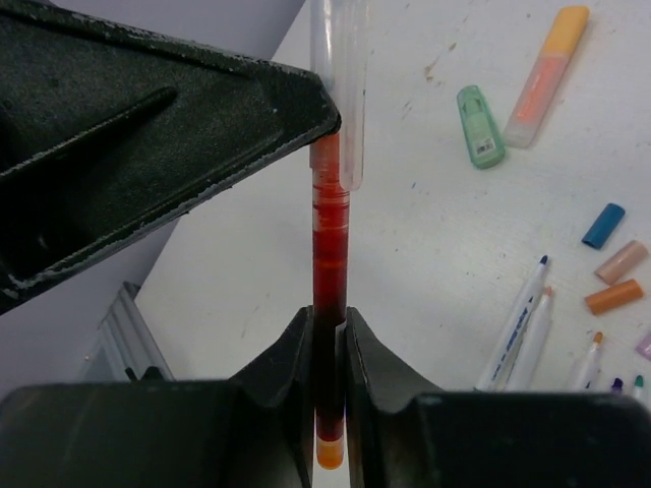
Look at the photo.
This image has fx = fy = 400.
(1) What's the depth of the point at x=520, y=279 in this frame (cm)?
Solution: 29
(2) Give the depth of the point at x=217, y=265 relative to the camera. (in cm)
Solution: 53
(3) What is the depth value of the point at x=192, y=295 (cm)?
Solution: 55
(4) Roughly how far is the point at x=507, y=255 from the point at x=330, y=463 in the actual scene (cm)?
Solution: 23
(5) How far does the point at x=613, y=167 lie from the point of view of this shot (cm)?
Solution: 28
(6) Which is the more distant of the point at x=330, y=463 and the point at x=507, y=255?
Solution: point at x=507, y=255
